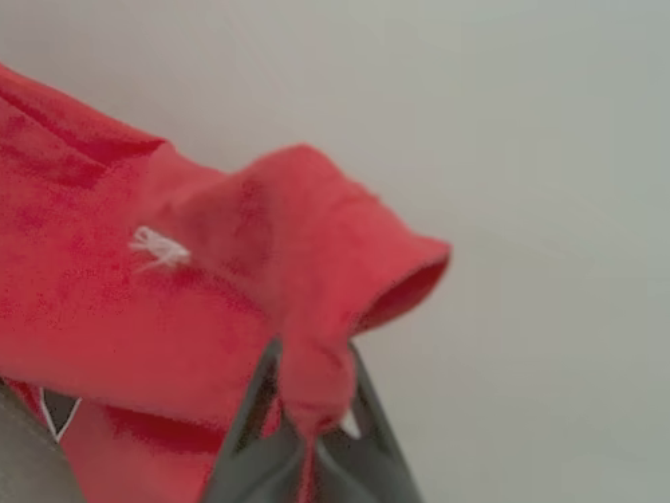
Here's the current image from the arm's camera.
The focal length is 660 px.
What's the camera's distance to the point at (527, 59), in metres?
roughly 0.234 meters
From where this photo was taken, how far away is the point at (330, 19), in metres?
roughly 0.258 meters
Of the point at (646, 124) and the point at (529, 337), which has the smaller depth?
the point at (646, 124)
